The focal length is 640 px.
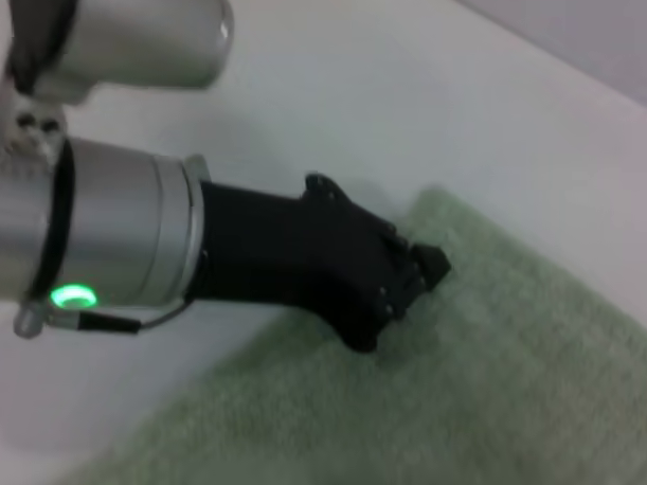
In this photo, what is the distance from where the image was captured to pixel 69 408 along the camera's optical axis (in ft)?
0.986

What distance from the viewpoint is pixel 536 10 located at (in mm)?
414

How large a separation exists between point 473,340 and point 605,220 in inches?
4.11

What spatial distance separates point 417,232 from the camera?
33.7 centimetres

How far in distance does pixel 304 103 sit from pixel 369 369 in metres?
0.191

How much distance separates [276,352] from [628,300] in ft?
0.562

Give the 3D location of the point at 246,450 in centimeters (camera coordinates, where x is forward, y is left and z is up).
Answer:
(27.8, 3.3, -9.0)

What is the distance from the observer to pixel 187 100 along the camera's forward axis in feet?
1.385

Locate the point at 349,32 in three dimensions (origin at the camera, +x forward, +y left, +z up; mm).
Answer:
(452, -19, 148)

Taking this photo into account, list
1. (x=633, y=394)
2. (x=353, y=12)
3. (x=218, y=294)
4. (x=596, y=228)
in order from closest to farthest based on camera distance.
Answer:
(x=218, y=294)
(x=633, y=394)
(x=596, y=228)
(x=353, y=12)

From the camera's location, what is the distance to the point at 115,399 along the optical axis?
0.987 ft

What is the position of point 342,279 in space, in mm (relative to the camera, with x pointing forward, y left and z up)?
(269, -8, -15)

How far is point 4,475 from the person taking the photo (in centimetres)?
28.6

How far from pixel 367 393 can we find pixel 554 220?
139 millimetres

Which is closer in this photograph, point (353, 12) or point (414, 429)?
point (414, 429)

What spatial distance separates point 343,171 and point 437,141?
2.34 inches

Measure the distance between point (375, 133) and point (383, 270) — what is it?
0.423 feet

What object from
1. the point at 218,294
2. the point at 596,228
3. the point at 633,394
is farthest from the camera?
the point at 596,228

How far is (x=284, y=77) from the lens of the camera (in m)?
0.429

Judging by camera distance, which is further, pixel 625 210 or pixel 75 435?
pixel 625 210

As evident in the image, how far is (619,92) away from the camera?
1.297ft

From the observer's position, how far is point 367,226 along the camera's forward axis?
300 millimetres

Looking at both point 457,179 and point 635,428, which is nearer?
point 635,428
